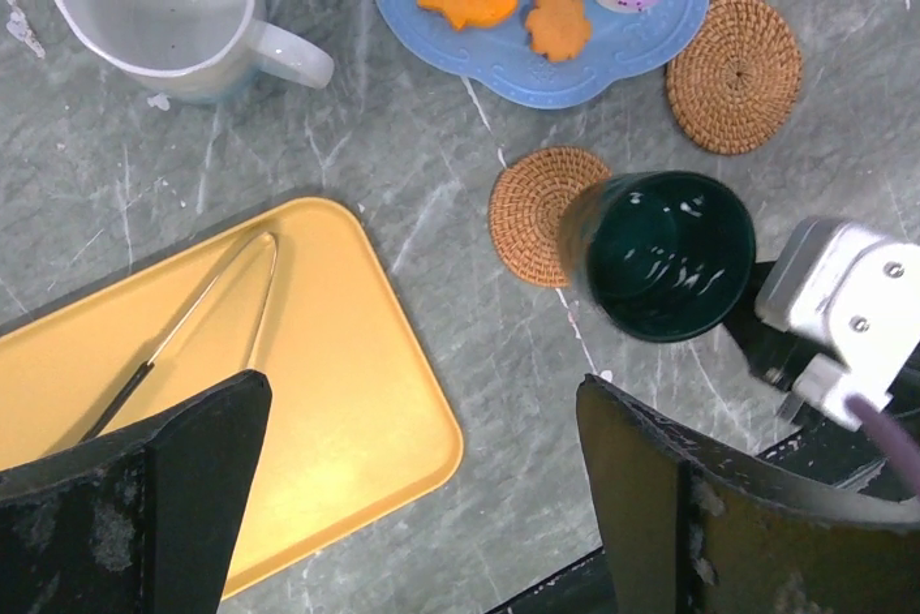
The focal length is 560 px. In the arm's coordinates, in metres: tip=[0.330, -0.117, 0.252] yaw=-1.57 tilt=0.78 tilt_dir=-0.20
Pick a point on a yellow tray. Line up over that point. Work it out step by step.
Yellow tray: at (361, 442)
Spot straight below the gripper: (367, 299)
Offset right in the picture ≈ -0.005 m
Offset up in the picture ≈ -0.102 m
Picture right, in the arm's axes = (cos(yaw), sin(yaw)) = (cos(-1.57), sin(-1.57)) = (0.001, -1.000)
Picture up, in the arm's axes = (-sin(yaw), cos(yaw)) = (1.000, 0.001)
Move = offset right · picture right + offset up · picture up = -0.005 · (0.001, -1.000) + (-0.102) · (1.000, 0.001) = (-0.102, 0.005) m
New position = tip + move = (0.330, -0.117) + (-0.102, 0.005) = (0.228, -0.112) m
Distance to move = √((-0.102)² + 0.005²) = 0.102 m
Lined up already (within 0.02 m)? 0.102 ≥ 0.02, so no
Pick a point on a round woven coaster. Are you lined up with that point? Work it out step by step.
Round woven coaster: at (542, 183)
Spot straight below the gripper: (367, 299)
Offset right in the picture ≈ 0.119 m
Offset up in the picture ≈ 0.081 m
Picture right, in the arm's axes = (cos(yaw), sin(yaw)) = (cos(-1.57), sin(-1.57)) = (0.001, -1.000)
Picture up, in the arm's axes = (-sin(yaw), cos(yaw)) = (1.000, 0.001)
Move = offset right · picture right + offset up · picture up = 0.119 · (0.001, -1.000) + 0.081 · (1.000, 0.001) = (0.081, -0.119) m
New position = tip + move = (0.330, -0.117) + (0.081, -0.119) = (0.411, -0.236) m
Distance to move = √(0.081² + (-0.119)²) = 0.144 m
Lined up (within 0.02 m)? 0.144 ≥ 0.02, so no
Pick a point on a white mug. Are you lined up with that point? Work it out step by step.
White mug: at (193, 46)
Spot straight below the gripper: (367, 299)
Offset right in the picture ≈ -0.105 m
Offset up in the picture ≈ 0.155 m
Picture right, in the arm's axes = (cos(yaw), sin(yaw)) = (cos(-1.57), sin(-1.57)) = (0.001, -1.000)
Picture up, in the arm's axes = (-sin(yaw), cos(yaw)) = (1.000, 0.001)
Move = offset right · picture right + offset up · picture up = -0.105 · (0.001, -1.000) + 0.155 · (1.000, 0.001) = (0.155, 0.105) m
New position = tip + move = (0.330, -0.117) + (0.155, 0.105) = (0.485, -0.012) m
Distance to move = √(0.155² + 0.105²) = 0.187 m
Lined up (within 0.02 m)? 0.187 ≥ 0.02, so no
